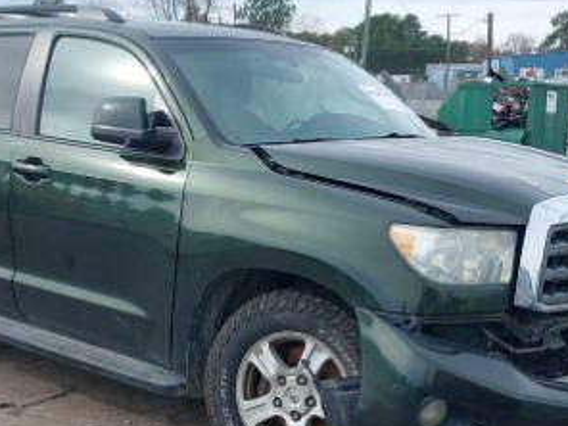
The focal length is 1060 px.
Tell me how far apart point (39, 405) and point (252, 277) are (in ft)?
5.34

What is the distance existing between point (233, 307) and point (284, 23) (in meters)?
58.8

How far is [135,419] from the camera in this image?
5.12 metres

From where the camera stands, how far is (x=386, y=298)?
3784 millimetres

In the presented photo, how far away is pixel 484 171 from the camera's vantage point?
4.24 metres

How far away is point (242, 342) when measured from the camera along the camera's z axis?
13.8 ft

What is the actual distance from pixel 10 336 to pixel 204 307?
4.29 feet

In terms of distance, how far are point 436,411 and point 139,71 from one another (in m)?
2.15

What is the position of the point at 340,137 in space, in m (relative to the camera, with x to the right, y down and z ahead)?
(0.25, -0.34, 4.87)

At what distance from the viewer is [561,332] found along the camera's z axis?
413cm

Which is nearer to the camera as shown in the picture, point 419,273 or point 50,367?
point 419,273

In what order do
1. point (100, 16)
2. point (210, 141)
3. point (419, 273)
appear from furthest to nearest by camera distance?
1. point (100, 16)
2. point (210, 141)
3. point (419, 273)

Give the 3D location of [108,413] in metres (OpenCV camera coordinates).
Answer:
(-0.88, 1.00, 5.19)

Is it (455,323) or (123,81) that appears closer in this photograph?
(455,323)

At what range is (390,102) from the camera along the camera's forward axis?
5635 millimetres

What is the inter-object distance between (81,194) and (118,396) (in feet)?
4.07

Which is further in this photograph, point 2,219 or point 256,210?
point 2,219

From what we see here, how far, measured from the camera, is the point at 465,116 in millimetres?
17545

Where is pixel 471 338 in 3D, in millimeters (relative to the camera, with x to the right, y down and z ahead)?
(681, 459, 3872)

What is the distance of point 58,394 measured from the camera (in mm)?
5469

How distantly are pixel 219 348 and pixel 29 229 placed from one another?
132 centimetres

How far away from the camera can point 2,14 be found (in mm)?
5801

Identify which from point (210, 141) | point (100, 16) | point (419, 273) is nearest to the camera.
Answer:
point (419, 273)
